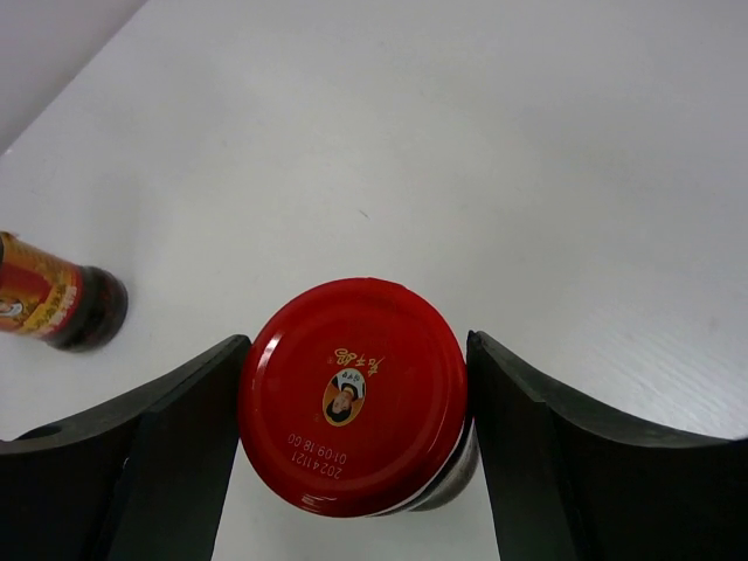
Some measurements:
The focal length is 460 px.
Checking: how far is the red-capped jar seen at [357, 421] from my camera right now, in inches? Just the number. 4
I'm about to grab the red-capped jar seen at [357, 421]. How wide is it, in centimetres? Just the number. 6
